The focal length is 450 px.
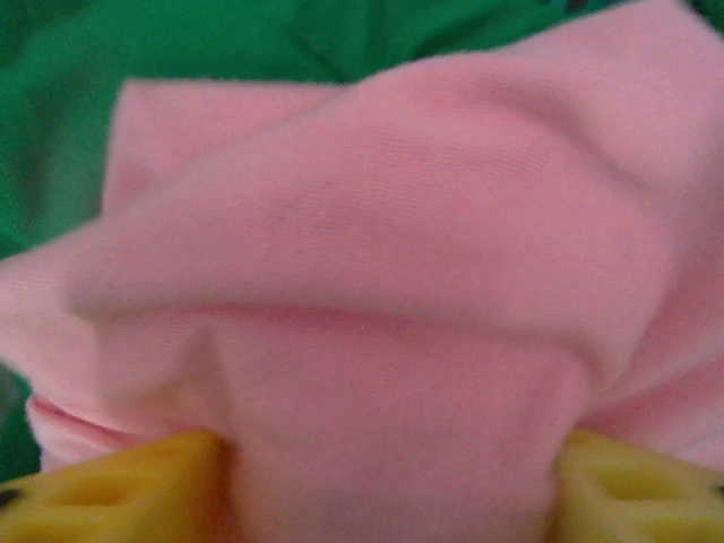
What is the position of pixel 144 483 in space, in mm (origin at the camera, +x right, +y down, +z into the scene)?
(-32, 32, 67)

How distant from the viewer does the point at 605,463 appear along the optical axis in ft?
0.224

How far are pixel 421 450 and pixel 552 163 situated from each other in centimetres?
5.1

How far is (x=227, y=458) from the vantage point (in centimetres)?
7.7

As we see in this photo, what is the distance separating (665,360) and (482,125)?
55 mm

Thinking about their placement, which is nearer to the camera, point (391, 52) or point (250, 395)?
point (250, 395)

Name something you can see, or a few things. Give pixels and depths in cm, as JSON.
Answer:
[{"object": "dark green t-shirt", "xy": [226, 45], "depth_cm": 10.0}, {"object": "light pink t-shirt", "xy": [385, 250], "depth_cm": 6.9}]

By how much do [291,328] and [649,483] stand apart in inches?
2.27

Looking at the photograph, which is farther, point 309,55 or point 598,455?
point 309,55

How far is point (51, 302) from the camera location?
0.075 meters

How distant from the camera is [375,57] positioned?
0.370 feet

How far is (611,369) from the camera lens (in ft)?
0.249

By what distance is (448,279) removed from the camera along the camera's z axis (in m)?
0.069

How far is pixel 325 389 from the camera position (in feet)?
0.232

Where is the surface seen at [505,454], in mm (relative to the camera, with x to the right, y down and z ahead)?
(24, 29, 71)

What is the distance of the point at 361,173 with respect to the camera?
0.233 feet

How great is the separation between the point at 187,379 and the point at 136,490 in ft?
0.059
